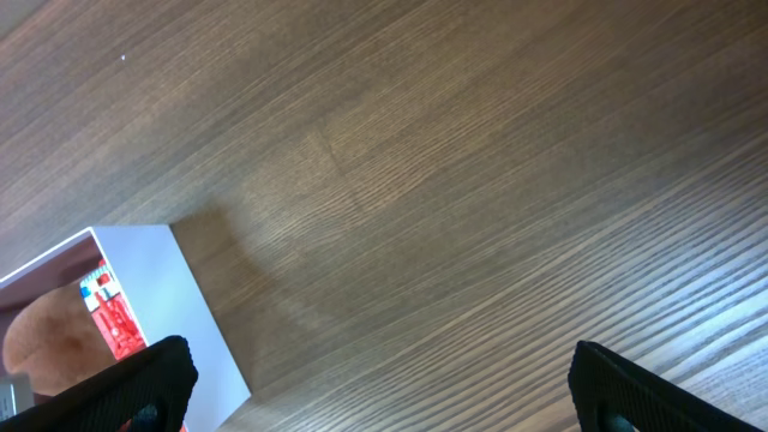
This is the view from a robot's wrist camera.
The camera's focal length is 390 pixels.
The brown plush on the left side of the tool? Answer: yes
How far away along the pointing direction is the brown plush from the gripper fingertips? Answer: Approximately 6.7 inches.
